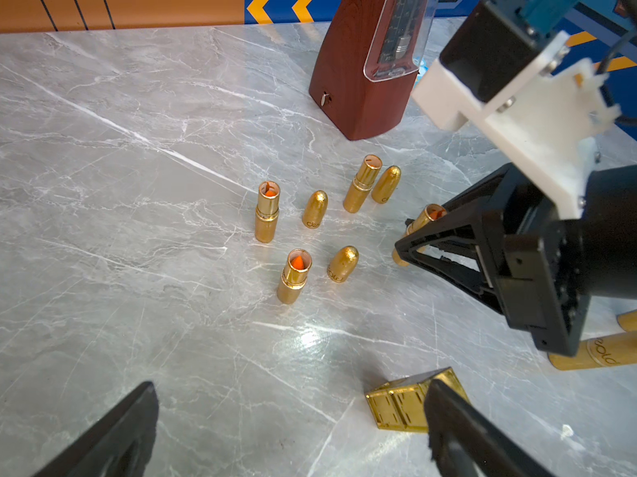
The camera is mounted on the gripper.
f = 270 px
the gold box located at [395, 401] lateral offset from jaws:
Right 6.1 cm
the gold box distance to camera:
16.4 cm
Camera frame vertical offset sign from the gripper's centerline for the gold box:
Down
